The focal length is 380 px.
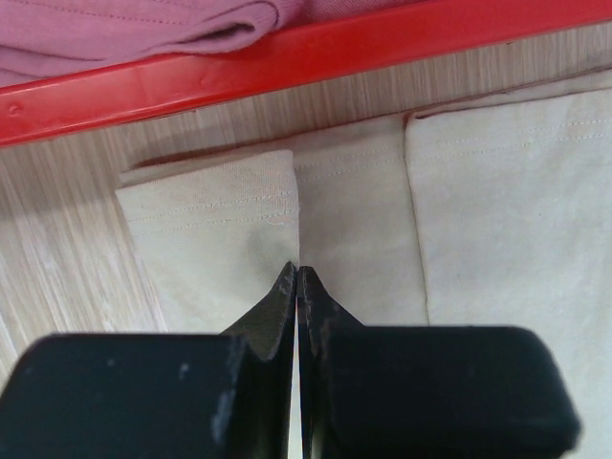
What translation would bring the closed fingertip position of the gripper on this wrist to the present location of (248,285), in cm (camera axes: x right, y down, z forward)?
(-2.5, 0.7, 2.9)

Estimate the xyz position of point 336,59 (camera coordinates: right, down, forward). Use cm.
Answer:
(0.8, -4.6, 9.9)

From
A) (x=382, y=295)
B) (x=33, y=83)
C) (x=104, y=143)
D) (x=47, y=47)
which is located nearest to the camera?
(x=33, y=83)

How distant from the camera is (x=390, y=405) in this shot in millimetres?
31

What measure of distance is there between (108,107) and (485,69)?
16.9cm

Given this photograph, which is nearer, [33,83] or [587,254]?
[33,83]

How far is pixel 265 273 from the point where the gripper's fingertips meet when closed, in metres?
0.030

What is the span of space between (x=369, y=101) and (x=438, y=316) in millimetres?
119

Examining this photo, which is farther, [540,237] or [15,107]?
[540,237]

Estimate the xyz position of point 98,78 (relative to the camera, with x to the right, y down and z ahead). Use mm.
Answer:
(-53, -39, 94)

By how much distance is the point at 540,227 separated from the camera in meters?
0.199

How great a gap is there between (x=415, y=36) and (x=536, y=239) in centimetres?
14.9

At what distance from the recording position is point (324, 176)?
0.599 feet

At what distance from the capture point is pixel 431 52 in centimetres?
10.2

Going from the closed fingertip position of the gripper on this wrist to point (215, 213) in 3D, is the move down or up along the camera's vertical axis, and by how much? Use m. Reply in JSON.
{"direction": "up", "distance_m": 0.026}

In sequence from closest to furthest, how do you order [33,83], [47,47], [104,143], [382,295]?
1. [33,83]
2. [47,47]
3. [104,143]
4. [382,295]

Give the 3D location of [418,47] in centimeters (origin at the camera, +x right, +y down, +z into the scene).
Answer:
(3.0, -5.0, 10.1)

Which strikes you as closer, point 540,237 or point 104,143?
point 104,143

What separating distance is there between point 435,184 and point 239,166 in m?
0.097

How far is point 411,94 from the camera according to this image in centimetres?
18.0

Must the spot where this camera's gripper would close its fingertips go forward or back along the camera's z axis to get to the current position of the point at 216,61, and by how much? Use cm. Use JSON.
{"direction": "back", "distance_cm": 5.4}

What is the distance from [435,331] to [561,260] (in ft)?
0.698

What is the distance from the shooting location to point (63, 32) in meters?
0.122

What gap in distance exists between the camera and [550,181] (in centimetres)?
19.3

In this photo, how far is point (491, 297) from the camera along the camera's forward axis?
0.205 m

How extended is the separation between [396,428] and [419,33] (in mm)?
101

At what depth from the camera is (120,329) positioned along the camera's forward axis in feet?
0.618
